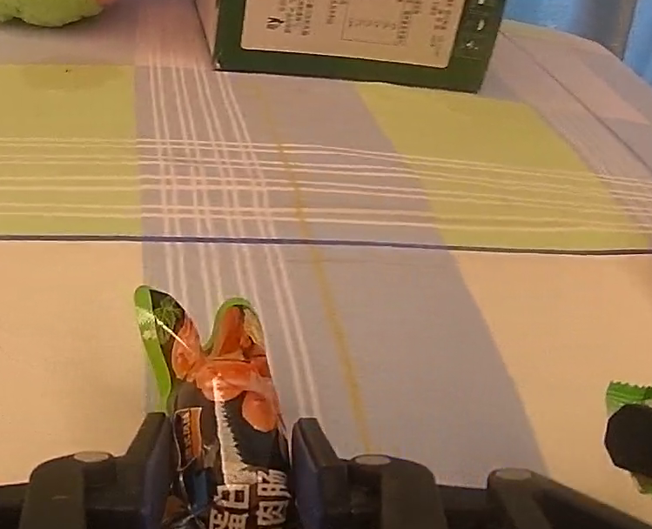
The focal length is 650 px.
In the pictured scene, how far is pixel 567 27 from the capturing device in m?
0.74

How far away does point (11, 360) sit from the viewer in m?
0.21

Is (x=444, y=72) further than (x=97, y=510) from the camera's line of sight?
Yes

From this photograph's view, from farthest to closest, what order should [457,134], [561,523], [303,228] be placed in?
[457,134] > [303,228] > [561,523]

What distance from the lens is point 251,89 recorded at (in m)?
0.40

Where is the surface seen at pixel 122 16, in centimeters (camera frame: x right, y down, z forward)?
(-15.2, -19.2, 45.7)

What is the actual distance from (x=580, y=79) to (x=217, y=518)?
56.9 centimetres

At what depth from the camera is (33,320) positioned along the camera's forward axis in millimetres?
227

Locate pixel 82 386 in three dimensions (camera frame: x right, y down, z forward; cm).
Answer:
(-8.4, 4.3, 21.2)

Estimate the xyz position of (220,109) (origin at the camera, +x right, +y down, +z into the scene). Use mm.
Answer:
(-61, -92, 373)

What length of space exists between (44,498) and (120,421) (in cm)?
12.9

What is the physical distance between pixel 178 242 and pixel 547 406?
172 millimetres

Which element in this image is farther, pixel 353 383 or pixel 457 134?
pixel 457 134

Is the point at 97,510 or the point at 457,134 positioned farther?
the point at 457,134

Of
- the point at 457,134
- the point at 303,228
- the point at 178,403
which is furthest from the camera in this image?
the point at 457,134

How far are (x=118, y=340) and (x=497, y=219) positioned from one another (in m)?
0.21

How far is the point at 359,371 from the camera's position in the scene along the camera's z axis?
24.7 cm

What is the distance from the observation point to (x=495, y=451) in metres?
0.23

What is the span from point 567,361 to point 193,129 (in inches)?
8.93

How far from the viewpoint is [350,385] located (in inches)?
9.46

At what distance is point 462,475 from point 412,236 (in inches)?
5.18

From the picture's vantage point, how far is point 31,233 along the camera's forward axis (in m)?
0.26

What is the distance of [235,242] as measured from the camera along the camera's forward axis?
0.942 feet
